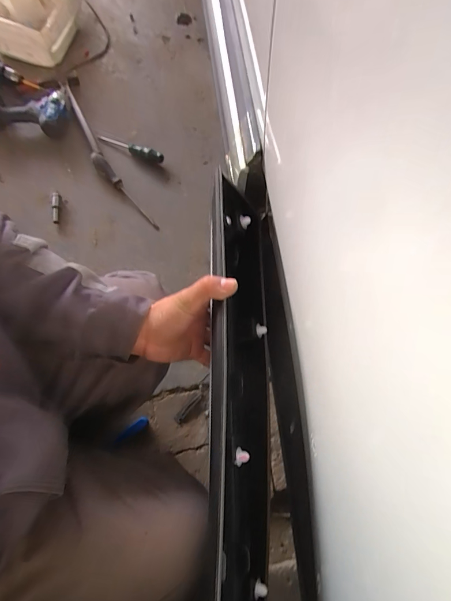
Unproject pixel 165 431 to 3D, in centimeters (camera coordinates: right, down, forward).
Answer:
(-13.0, 28.4, 68.2)

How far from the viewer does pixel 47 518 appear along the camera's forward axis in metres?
0.32

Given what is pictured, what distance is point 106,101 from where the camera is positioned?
0.97 m

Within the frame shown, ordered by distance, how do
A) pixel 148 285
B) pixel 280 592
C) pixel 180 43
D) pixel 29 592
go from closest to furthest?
pixel 29 592 < pixel 148 285 < pixel 280 592 < pixel 180 43

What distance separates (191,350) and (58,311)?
0.488 ft

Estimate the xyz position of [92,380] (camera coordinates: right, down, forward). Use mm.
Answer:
(-169, 104, 409)

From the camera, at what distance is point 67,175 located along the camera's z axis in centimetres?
88.7

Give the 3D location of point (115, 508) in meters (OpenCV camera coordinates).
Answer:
(-0.114, 0.216, 0.323)

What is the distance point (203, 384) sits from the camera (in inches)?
28.37

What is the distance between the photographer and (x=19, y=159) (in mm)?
905

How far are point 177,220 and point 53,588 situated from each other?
0.76 m

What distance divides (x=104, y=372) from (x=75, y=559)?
19.5 cm

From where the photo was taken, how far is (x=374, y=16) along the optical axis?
2.524 feet

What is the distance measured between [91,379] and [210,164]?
0.72 m

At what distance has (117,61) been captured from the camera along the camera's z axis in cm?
105.9

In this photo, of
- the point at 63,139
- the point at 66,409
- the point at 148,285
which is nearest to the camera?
the point at 66,409

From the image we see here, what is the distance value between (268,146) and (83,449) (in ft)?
1.41

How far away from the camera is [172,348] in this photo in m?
0.36

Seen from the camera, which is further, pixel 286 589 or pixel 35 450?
pixel 286 589

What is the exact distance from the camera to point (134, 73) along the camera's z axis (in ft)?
3.36

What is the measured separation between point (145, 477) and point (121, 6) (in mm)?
1361

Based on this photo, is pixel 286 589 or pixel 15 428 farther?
pixel 286 589
